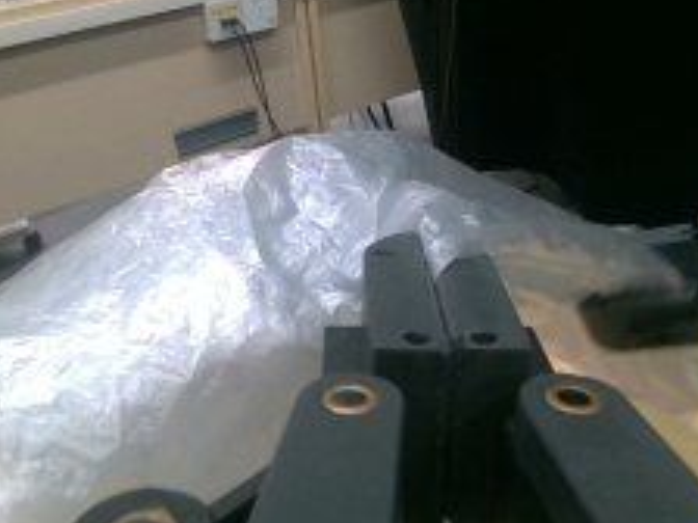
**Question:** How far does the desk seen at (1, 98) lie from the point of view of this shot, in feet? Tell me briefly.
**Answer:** The camera is 4.2ft from the desk seen at (1, 98).

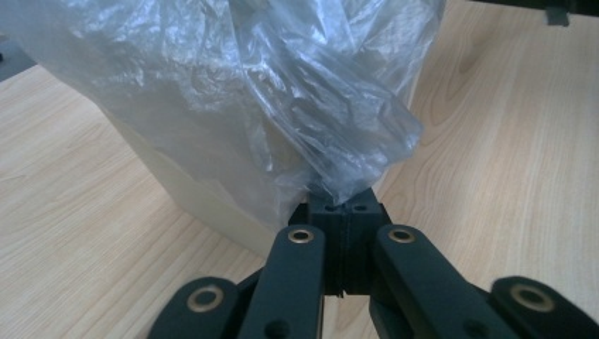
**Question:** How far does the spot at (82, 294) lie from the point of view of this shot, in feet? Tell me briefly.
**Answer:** The camera is 0.6ft from the spot at (82, 294).

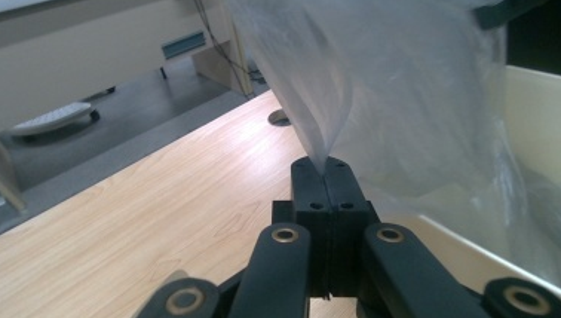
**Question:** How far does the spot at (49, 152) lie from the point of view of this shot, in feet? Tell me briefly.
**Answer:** The camera is 5.2ft from the spot at (49, 152).

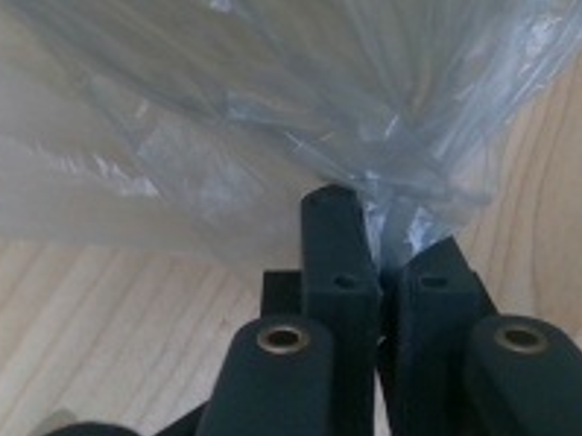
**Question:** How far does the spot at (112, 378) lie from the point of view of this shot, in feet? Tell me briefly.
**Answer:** The camera is 0.5ft from the spot at (112, 378).

